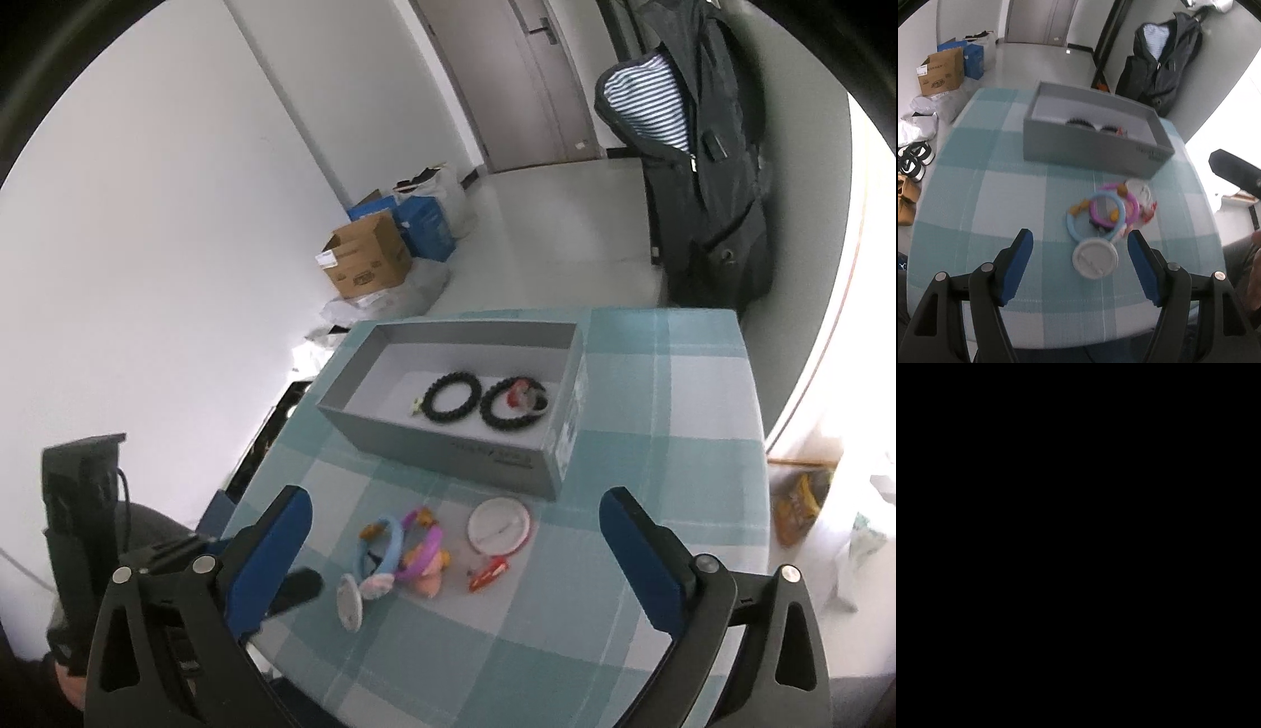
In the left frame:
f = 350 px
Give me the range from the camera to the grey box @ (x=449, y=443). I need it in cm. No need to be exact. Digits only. 20
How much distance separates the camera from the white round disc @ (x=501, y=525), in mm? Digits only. 204
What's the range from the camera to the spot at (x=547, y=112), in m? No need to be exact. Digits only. 1.69
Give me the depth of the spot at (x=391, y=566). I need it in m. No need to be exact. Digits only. 0.18
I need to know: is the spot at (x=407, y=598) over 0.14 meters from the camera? Yes
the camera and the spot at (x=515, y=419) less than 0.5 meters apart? Yes
